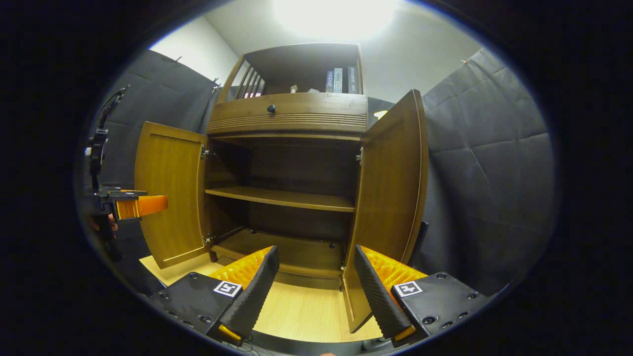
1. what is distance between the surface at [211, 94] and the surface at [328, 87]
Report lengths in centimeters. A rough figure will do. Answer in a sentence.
Measured point to point, the surface at [211, 94] and the surface at [328, 87] are 120 centimeters apart.
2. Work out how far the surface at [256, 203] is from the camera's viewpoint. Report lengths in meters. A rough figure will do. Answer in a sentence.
The surface at [256, 203] has a depth from the camera of 0.85 meters.
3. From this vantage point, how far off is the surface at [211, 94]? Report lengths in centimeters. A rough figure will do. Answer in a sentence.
The surface at [211, 94] is at a depth of 100 centimeters.
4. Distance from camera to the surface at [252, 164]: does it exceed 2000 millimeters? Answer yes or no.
no
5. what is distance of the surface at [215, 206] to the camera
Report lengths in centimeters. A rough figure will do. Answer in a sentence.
Looking through the camera, the surface at [215, 206] is about 58 centimeters away.
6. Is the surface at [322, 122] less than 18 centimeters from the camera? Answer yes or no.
no
